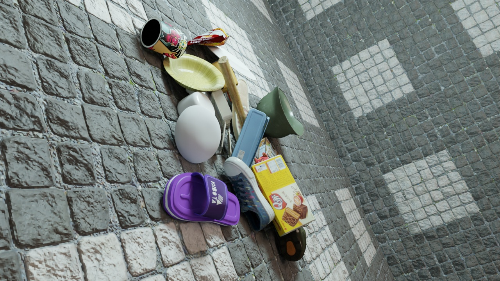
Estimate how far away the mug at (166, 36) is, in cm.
99.2
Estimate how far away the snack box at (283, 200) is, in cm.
111.6
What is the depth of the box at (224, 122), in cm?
107.5
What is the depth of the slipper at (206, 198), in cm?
83.0
